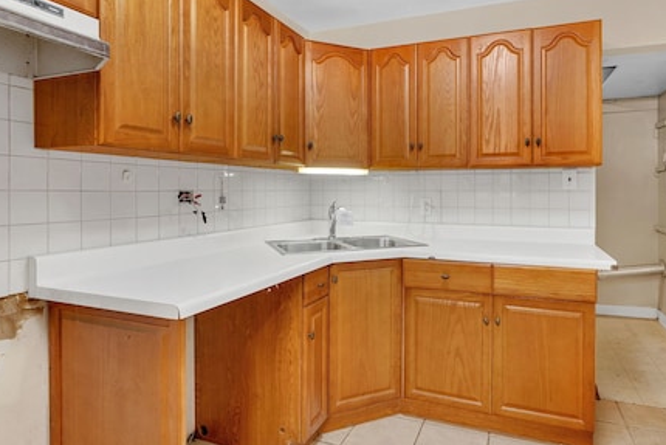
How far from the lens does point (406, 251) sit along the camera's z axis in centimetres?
210

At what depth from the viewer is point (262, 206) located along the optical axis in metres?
2.54

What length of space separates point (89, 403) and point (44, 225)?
619mm

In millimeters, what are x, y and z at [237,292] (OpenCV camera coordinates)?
(-304, 225, 1399)

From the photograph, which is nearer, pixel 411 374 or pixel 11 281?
pixel 11 281

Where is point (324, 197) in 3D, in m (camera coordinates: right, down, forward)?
(-0.04, -0.19, 2.98)

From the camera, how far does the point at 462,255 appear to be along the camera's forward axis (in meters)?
1.99

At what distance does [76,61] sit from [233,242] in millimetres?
1199

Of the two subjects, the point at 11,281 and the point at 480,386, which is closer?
the point at 11,281

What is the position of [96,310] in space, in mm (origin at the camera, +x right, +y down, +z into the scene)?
(-750, 278, 1422)

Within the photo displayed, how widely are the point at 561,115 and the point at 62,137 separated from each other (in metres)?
2.14

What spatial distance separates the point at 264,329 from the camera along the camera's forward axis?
189 centimetres

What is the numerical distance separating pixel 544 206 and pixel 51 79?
243 centimetres

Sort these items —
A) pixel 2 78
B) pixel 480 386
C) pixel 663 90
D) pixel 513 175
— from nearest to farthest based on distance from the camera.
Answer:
pixel 2 78 → pixel 480 386 → pixel 513 175 → pixel 663 90

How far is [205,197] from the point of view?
2140 mm

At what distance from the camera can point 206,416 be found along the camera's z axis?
2.11 m

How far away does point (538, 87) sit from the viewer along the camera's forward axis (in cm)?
197

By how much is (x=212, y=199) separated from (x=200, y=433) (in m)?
1.15

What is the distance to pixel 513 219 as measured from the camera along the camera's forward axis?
2.41 metres

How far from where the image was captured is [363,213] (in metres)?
2.84

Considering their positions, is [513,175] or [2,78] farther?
[513,175]

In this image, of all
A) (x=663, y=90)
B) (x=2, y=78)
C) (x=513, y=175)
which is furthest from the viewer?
(x=663, y=90)

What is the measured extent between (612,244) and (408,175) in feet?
8.26
